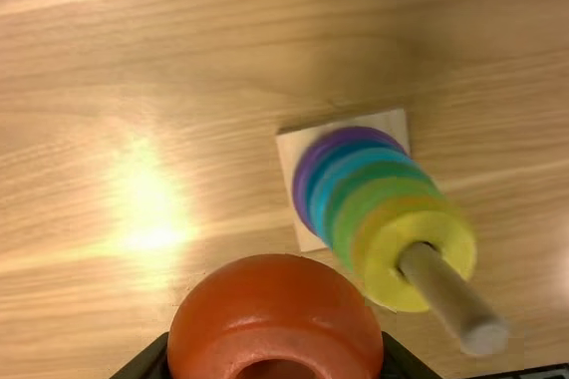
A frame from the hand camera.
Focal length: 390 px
Jaw opening for the round wooden peg at (447, 295)? (Unit: millimeters) -> 13
What is the depth value of the round wooden peg at (447, 295)? (Unit: millimeters) -> 118
